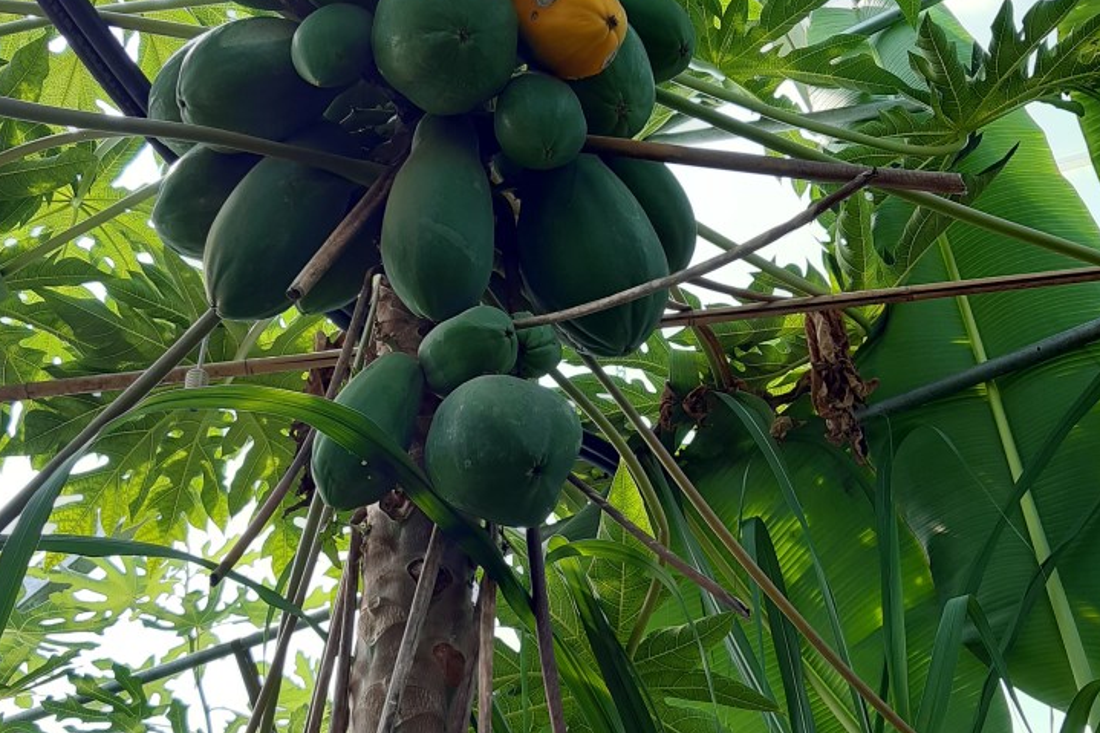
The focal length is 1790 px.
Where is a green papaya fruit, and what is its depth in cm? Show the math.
Position in the image: (591, 253)
Edge pixels: (557, 167), (628, 352)
Span in the image = sqrt((628 - 557)^2 + (352 - 167)^2) = 198 px
Physical span ≈ 17.6 cm
Distance = focal length * physical span / span in the image = 1790 * 17.6 / 198 = 159.1 cm
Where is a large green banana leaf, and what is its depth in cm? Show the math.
Position in the image: (1019, 435)
Edge pixels: (987, 132), (1070, 693)
Span in the image = sqrt((1070 - 987)^2 + (693 - 132)^2) = 567 px
Physical span ≈ 91.3 cm
Distance = focal length * physical span / span in the image = 1790 * 91.3 / 567 = 288.2 cm
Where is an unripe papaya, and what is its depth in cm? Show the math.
Position in the image: (439, 222)
Edge pixels: (435, 317), (445, 118)
Span in the image = sqrt((445 - 435)^2 + (317 - 118)^2) = 199 px
Physical span ≈ 17.0 cm
Distance = focal length * physical span / span in the image = 1790 * 17.0 / 199 = 152.9 cm
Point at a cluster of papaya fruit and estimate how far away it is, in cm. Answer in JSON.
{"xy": [458, 156], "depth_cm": 157.1}
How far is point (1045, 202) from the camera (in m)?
3.221
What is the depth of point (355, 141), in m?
1.697
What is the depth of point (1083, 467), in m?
2.866
